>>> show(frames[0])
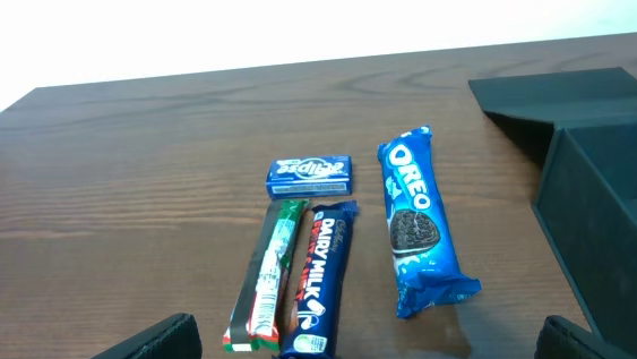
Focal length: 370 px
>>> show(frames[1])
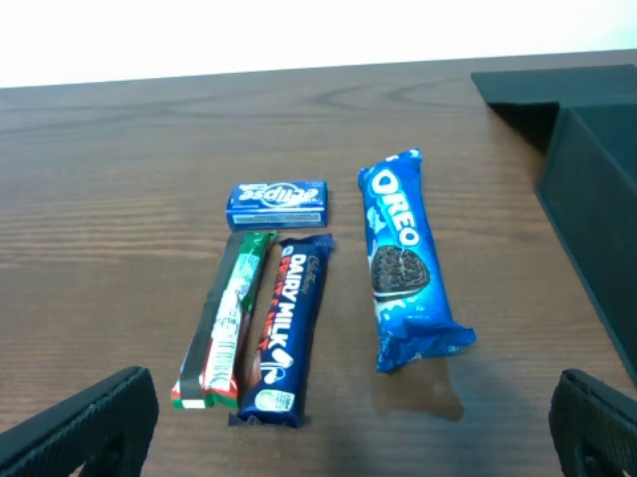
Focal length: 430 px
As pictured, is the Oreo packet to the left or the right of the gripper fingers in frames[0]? right
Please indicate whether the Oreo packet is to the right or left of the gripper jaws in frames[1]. right
